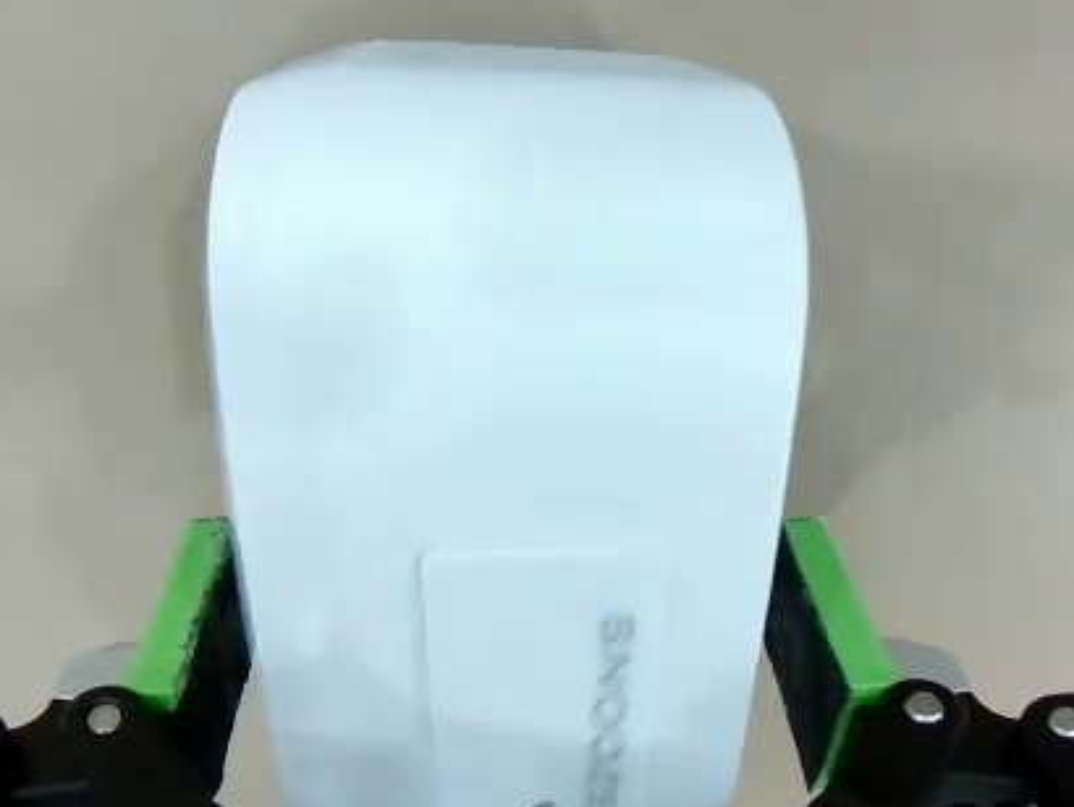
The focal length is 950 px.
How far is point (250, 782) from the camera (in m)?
0.17
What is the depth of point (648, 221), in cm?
7.9
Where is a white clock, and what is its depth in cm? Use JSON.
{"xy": [501, 341], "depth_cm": 7.9}
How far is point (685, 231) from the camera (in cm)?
8.0
